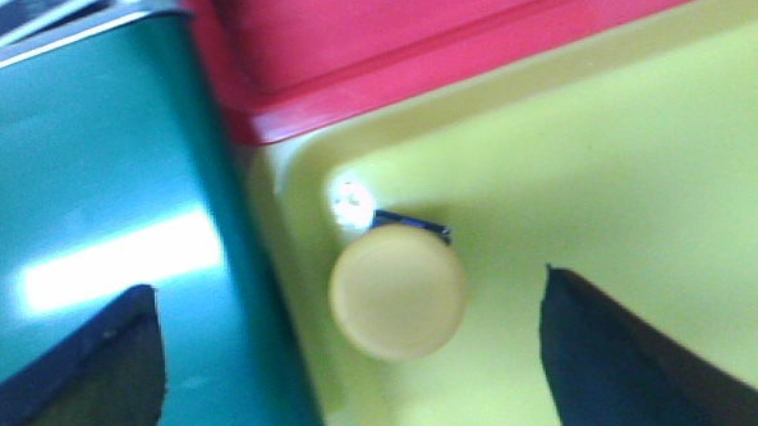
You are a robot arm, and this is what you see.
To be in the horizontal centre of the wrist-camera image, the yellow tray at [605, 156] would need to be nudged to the left.
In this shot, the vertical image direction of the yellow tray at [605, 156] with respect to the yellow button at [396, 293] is up.
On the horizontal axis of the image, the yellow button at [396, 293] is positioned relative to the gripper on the right.
